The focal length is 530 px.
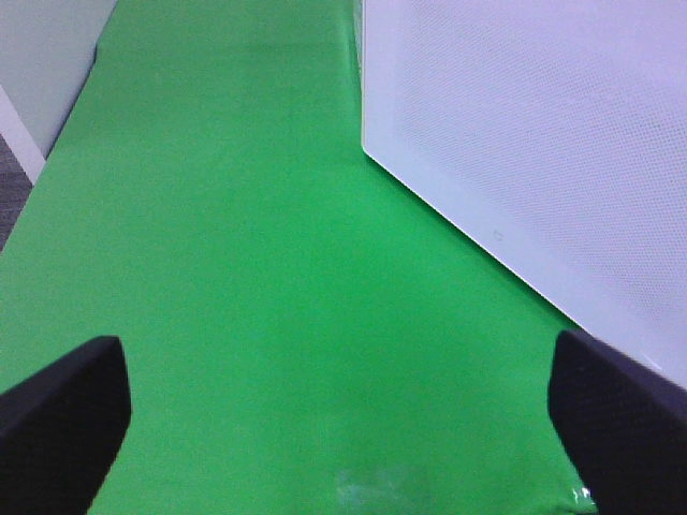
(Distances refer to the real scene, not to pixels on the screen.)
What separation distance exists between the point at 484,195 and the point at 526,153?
65 millimetres

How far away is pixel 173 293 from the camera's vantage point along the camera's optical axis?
0.450 meters

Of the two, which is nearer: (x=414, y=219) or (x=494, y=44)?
(x=494, y=44)

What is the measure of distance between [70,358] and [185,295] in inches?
13.94

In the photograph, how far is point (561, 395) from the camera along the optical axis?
117 mm

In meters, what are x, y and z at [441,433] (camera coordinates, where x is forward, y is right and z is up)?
(0.360, 0.068, -0.135)

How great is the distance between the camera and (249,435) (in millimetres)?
364

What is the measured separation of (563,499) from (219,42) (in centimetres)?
68.9

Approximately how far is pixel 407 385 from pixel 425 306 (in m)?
0.073

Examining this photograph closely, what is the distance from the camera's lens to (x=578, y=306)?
0.402 metres

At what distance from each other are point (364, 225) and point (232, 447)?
0.227 meters

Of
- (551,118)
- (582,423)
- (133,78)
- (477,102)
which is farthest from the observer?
(133,78)

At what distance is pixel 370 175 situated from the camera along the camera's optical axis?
54.9 centimetres

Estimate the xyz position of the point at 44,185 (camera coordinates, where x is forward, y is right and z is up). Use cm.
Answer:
(55.5, -30.8, 5.1)

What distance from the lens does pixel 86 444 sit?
10.2 centimetres

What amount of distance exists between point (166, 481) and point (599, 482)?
31.2cm

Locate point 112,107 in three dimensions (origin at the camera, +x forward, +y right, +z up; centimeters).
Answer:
(65.3, -28.0, 15.5)

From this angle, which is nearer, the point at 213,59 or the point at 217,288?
the point at 217,288

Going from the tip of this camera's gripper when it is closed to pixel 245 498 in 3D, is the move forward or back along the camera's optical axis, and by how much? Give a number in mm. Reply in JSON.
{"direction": "forward", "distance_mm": 216}

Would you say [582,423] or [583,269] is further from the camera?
[583,269]

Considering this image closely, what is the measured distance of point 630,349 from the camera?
37.7cm

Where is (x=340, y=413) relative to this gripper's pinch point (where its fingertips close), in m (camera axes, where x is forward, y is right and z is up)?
(0.251, 0.000, -0.094)

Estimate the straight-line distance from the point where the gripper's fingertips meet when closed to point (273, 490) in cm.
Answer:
25.8

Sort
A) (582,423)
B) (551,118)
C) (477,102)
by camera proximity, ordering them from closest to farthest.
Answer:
(582,423)
(551,118)
(477,102)

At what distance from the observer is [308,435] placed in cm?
36.2

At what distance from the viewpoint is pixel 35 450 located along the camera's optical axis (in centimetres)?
8.6

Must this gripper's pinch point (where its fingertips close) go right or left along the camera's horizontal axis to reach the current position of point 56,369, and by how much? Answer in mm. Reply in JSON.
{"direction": "left", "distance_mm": 53}
